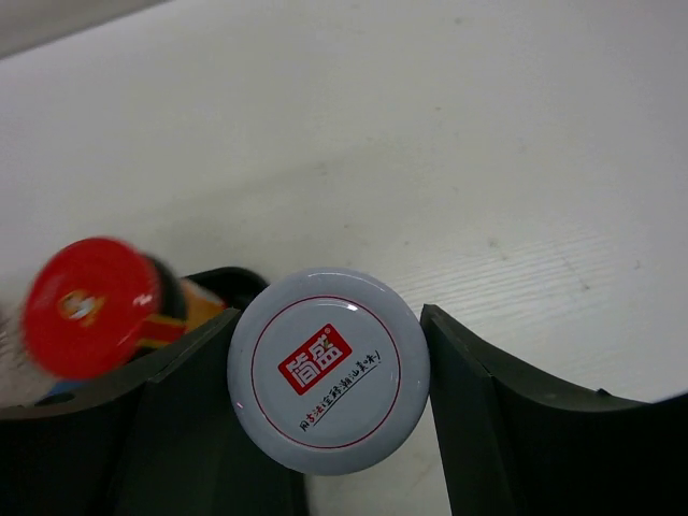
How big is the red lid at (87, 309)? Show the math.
Real span ≈ 6.4 cm
Edge pixels: (53, 372), (124, 243)
Span in the image = √((124 - 53)² + (372 - 243)²) = 147 px
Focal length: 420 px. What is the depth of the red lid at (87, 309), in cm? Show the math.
Depth = focal length × real span / span in the image = 420 × 6.4 / 147 = 18.3 cm
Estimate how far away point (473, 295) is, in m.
0.294
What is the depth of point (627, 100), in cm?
31.7
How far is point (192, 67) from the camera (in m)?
0.398
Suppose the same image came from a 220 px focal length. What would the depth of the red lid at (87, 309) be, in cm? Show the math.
Depth = focal length × real span / span in the image = 220 × 6.4 / 147 = 9.6 cm
